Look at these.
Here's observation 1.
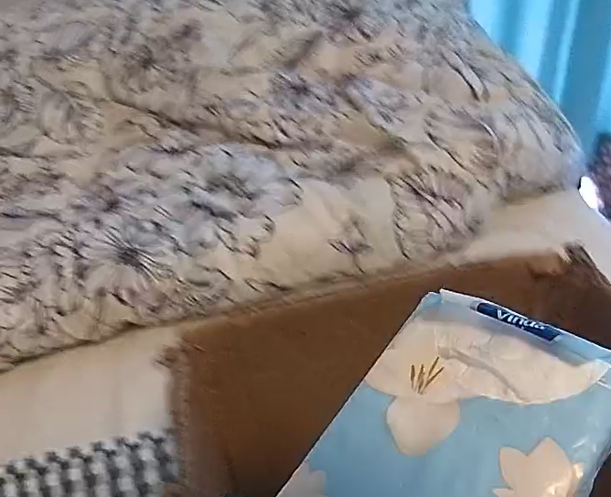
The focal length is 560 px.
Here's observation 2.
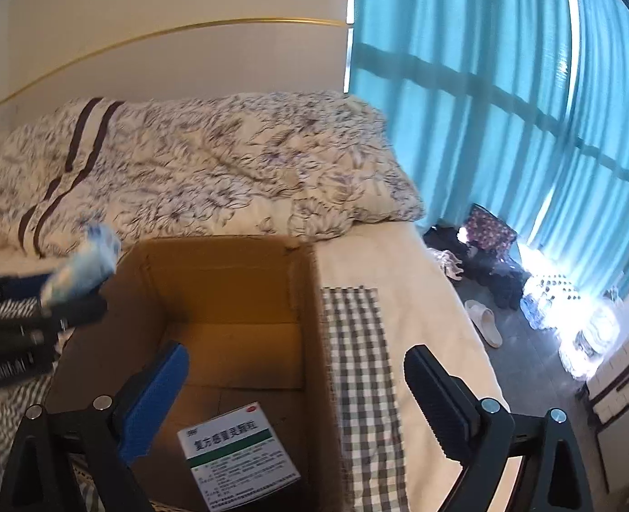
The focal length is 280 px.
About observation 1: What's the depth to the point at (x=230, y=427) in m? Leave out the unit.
0.286
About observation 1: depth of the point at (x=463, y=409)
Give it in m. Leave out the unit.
0.093
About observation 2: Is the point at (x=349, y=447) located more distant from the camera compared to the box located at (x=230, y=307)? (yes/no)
no
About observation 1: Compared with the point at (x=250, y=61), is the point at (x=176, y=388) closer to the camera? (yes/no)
yes
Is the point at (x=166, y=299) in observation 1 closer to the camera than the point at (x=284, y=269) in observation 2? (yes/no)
no
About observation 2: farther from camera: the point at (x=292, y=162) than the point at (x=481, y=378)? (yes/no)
yes
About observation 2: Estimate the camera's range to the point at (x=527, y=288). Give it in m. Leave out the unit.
1.261
